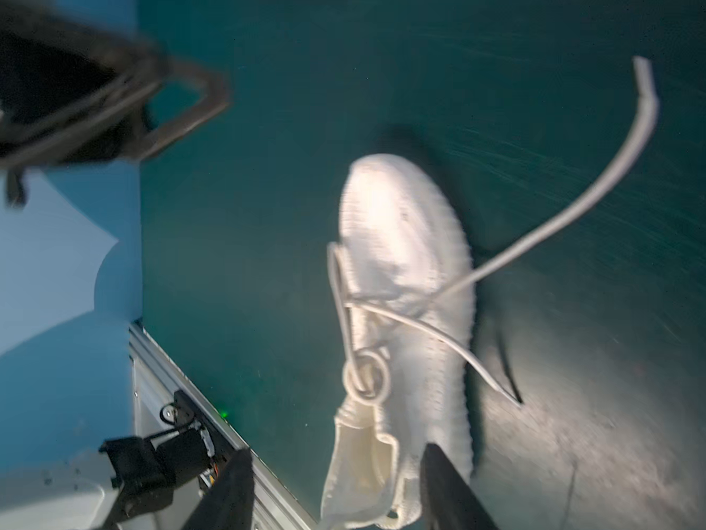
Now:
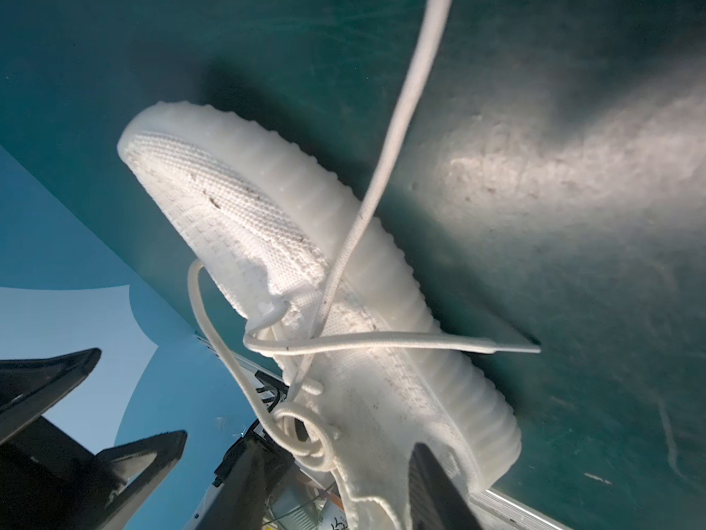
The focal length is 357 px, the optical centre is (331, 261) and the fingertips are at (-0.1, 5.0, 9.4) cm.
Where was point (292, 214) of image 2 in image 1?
[443, 248]
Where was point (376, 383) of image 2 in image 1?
[416, 378]
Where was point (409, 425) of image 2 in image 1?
[419, 420]
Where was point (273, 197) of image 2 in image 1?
[439, 234]
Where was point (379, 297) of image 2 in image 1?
[456, 322]
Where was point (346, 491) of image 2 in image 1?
[374, 429]
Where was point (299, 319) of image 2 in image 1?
[401, 307]
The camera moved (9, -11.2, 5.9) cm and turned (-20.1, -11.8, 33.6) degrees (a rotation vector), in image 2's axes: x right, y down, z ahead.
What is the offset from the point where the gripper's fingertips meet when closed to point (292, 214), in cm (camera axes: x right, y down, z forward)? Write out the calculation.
Match in image 1: (443, 248)
Lens distortion: small
Corrected for the turn = (443, 248) rotated by (20.1, 11.8, -33.6) degrees = (472, 15)
Disparity in y = 15 - 214 = -199 px
Pixels from centre = 15 - 261 = -246 px
Depth = (focal length × move down - pixels from centre × move ahead) / disparity = (357 × (-11.2) - (-246) × 5.9) / (-199) = (-3998.4 - (-1451.4)) / (-199) = -2547 / (-199) = 12.8 cm
Right of the camera = (x - centre x) × depth / focal length = (292 - 331) × 12.8 / 357 = -1.4 cm
Down from the camera = (y - centre y) × depth / focal length = (214 - 261) × 12.8 / 357 = -1.7 cm
Offset = (right, down, depth) - fingertips = (-1.4, -1.7, 12.8) - (-0.1, 5.0, 9.4) = (-1.3, -6.7, 3.4) cm
Is that point where the fingertips would close? no
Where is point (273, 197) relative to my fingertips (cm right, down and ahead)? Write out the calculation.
Match in image 1: (439, 234)
Lens distortion: small
Corrected for the turn = (439, 234) rotated by (20.1, 11.8, -33.6) degrees = (460, 2)
Disparity in y = 2 - 197 = -195 px
Pixels from centre = 2 - 261 = -259 px
Depth = (focal length × move down - pixels from centre × move ahead) / disparity = (357 × (-11.2) - (-259) × 5.9) / (-195) = (-3998.4 - (-1528.1)) / (-195) = -2470.3 / (-195) = 12.7 cm
Right of the camera ≈ -2.1 cm
Down from the camera ≈ -2.1 cm
Offset = (right, down, depth) - fingertips = (-2.1, -2.1, 12.7) - (-0.1, 5.0, 9.4) = (-2.0, -7.1, 3.3) cm
Is that point where the fingertips would close? no
